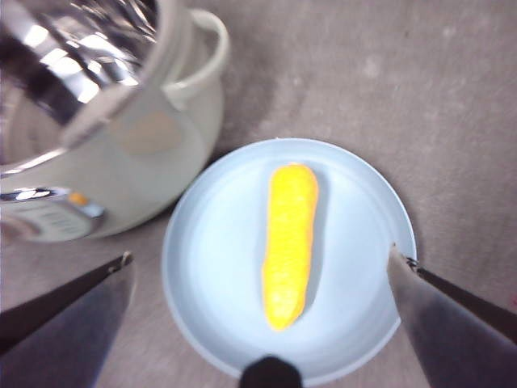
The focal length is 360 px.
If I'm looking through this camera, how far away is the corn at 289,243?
10.8 inches.
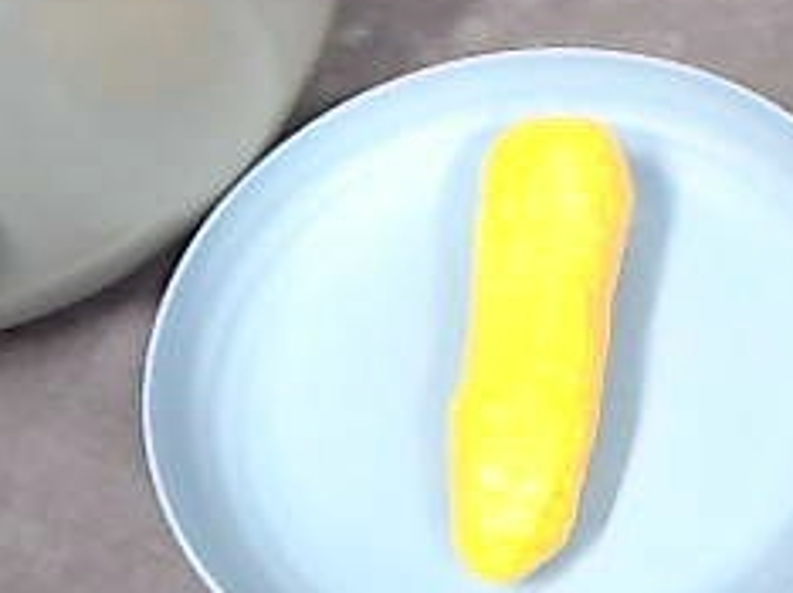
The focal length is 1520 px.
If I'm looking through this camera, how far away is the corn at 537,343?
14.8 inches.
